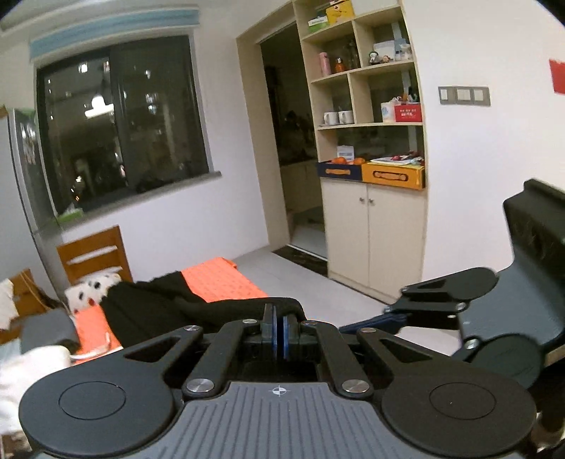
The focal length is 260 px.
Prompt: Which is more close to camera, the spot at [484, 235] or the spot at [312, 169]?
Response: The spot at [484, 235], by the look of it.

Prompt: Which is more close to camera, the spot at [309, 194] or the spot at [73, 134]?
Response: The spot at [73, 134], by the look of it.

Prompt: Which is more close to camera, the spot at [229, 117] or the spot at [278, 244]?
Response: The spot at [229, 117], by the look of it.

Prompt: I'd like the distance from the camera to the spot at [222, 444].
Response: Roughly 0.04 metres from the viewpoint.

